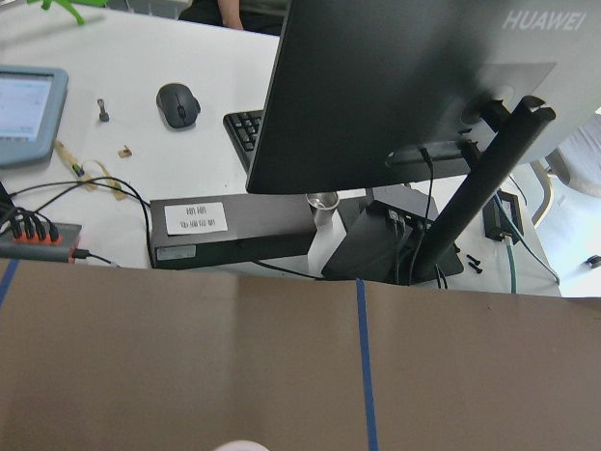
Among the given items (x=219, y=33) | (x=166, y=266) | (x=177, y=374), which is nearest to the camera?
(x=177, y=374)

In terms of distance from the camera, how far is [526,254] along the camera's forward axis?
79.8 cm

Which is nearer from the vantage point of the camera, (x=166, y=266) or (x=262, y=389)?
(x=262, y=389)

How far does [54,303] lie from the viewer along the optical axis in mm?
475

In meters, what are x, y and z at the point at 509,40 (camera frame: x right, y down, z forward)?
(0.211, -0.187, 0.448)

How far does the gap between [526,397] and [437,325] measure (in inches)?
4.99

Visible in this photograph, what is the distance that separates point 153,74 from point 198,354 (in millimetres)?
609

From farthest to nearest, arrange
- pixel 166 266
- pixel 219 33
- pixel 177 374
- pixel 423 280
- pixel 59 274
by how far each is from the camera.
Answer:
1. pixel 219 33
2. pixel 423 280
3. pixel 166 266
4. pixel 59 274
5. pixel 177 374

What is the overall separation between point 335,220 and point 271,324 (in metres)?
0.281

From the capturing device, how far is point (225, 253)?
2.075 feet

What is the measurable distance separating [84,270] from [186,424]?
206mm

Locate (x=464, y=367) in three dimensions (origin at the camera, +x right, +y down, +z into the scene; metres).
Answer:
(0.195, 0.169, 0.530)

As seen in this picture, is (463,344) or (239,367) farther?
(463,344)

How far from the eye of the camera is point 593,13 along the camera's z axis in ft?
1.487

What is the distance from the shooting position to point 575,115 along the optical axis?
641mm

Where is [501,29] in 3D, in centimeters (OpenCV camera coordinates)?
(19.5, -19.1, 43.3)

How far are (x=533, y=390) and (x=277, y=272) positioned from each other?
36.6 cm

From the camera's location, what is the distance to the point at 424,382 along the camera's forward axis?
50.9 centimetres

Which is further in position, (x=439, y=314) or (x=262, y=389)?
(x=439, y=314)

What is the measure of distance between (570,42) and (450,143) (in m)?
0.168

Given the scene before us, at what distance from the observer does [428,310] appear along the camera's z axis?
0.563 metres

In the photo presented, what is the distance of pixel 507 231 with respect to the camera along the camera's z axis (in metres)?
0.766

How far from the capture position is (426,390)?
19.87 inches
